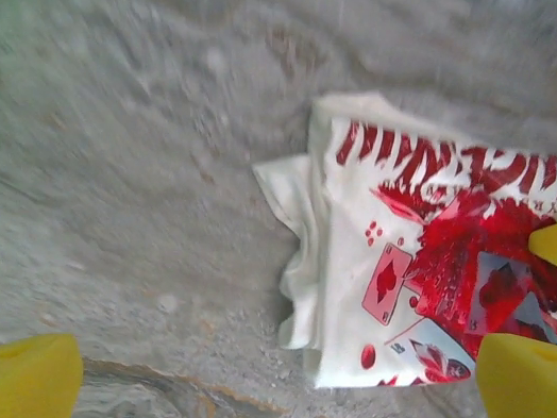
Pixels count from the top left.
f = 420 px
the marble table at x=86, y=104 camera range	25 cm.
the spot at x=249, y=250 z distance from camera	27 cm.
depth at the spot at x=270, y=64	31 cm.
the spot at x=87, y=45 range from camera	26 cm.
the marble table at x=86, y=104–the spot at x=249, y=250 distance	13 cm.
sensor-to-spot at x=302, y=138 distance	31 cm.
